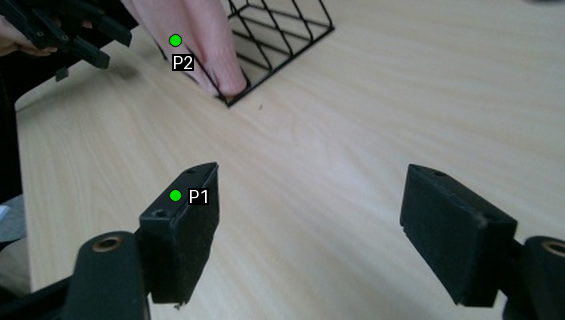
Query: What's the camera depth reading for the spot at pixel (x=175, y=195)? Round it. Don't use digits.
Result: Three inches
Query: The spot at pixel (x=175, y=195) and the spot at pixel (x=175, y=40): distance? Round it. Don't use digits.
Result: Eleven inches
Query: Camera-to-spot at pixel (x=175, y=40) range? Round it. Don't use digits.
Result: Twelve inches
